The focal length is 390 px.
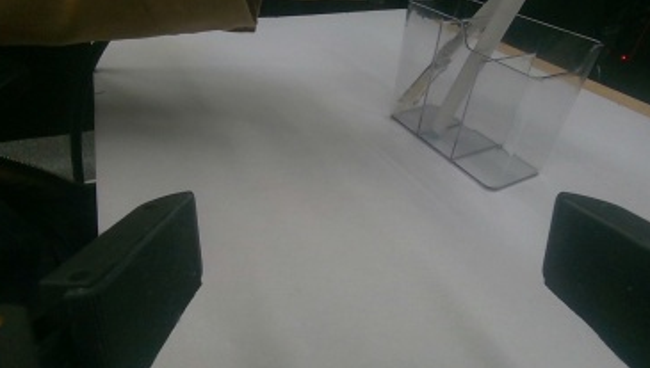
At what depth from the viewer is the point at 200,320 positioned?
18.1 centimetres

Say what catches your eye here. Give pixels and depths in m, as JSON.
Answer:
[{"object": "organiser box", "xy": [494, 95], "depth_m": 0.248}]

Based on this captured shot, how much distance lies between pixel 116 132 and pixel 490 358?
0.296m

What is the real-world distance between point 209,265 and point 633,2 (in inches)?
92.92

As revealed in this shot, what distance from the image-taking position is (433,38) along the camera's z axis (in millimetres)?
280

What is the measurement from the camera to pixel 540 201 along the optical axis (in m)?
0.271

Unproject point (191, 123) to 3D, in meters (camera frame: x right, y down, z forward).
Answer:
(-0.111, -0.050, 0.322)

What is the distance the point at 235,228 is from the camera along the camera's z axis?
231 mm

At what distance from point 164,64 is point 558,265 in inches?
16.65

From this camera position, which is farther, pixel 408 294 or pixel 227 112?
pixel 227 112

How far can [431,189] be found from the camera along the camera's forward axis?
0.275 metres

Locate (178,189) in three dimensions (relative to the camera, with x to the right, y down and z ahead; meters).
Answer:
(-0.096, 0.003, 0.255)

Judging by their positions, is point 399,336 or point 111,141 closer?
point 399,336

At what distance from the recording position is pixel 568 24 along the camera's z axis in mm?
1889

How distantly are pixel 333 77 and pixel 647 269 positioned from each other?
1.254 feet

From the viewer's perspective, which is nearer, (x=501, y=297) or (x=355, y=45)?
(x=501, y=297)

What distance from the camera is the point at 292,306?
0.625 ft

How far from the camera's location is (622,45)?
6.227 feet
